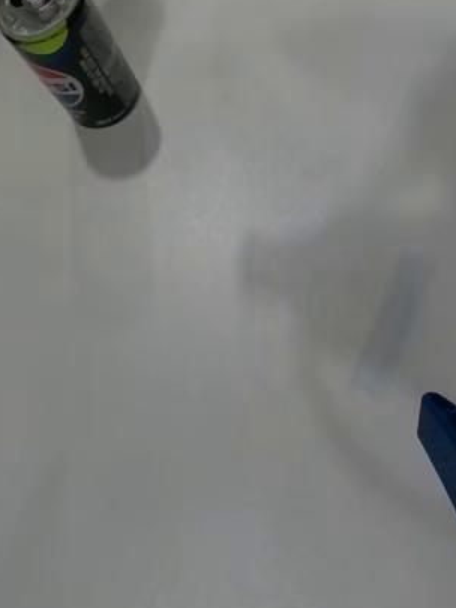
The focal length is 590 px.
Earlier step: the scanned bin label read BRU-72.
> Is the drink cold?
The photo can't show the drink's temperature, so I can't tell.
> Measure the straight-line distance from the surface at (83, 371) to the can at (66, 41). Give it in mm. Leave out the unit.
189
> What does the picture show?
A dark Pepsi can with a lime-green band sits on a pale, smooth surface with soft shadows, and part of a dark blue object shows at the right edge.
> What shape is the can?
A cylinder
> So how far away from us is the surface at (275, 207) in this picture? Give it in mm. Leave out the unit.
356
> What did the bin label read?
The bin label read BRU-72.
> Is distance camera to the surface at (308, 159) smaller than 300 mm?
No
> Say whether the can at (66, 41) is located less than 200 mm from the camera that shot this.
No
